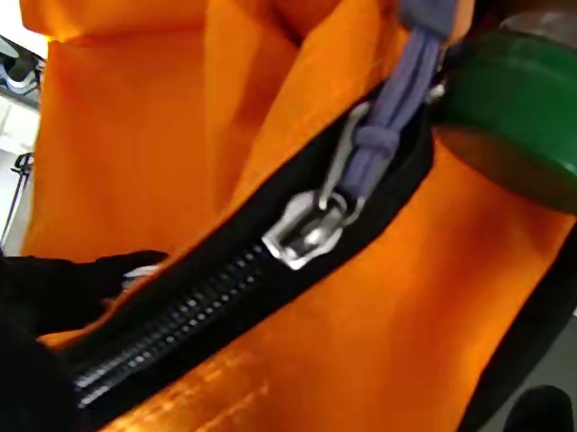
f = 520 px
Is the surface at (x=549, y=133) nearer the camera than the surface at (x=57, y=61), or is it the reverse?
The surface at (x=549, y=133)
Need the closer of the surface at (x=102, y=148) and the green cap at (x=549, y=122) to the camera.
The green cap at (x=549, y=122)
How far does the camera sit from the surface at (x=298, y=209) (cm)? Round it.
8 centimeters
How far away from the viewer does the surface at (x=455, y=68) sit (cm)? Round it.
9 centimeters
I want to know how far the surface at (x=285, y=342) is from the camera. (in cm) Round it.
9 centimeters
Estimate the camera's range to the surface at (x=319, y=341). (in cm) Round it.
9 centimeters
